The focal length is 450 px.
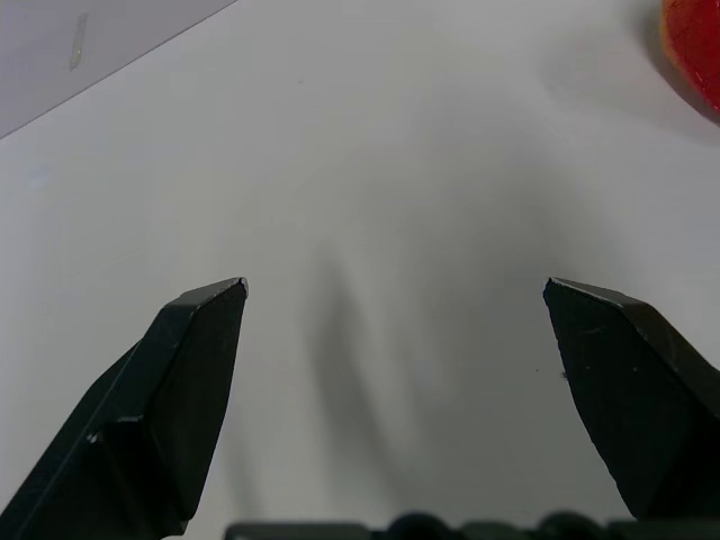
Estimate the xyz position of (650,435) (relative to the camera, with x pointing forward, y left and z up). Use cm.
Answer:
(6.8, -4.5, -2.5)

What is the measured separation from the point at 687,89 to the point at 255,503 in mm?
215

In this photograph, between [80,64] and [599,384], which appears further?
[80,64]

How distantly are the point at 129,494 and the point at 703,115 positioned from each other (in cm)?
20.1

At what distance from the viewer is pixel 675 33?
5.68 inches

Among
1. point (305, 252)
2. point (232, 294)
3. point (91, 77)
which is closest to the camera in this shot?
point (232, 294)

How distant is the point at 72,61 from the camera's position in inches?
11.40

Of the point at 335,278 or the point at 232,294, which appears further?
the point at 335,278

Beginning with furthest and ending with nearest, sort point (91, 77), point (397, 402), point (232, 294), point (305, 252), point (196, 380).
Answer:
1. point (91, 77)
2. point (305, 252)
3. point (397, 402)
4. point (232, 294)
5. point (196, 380)

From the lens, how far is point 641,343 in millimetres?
70

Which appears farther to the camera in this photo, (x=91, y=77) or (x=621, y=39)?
(x=91, y=77)

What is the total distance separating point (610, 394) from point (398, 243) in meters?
0.107

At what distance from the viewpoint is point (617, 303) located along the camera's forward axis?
0.254 feet

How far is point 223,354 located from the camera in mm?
87

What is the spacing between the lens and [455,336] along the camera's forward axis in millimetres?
154

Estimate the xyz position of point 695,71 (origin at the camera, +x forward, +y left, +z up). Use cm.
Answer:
(14.4, -11.1, 6.6)

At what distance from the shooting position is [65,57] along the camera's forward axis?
0.962ft

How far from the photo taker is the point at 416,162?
186 millimetres

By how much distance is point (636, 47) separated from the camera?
0.173m

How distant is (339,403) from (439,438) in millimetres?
38

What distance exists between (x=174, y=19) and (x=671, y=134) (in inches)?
10.55

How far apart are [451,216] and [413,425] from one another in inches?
3.09

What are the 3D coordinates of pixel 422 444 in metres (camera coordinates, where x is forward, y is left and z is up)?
(0.145, -0.021, -0.057)
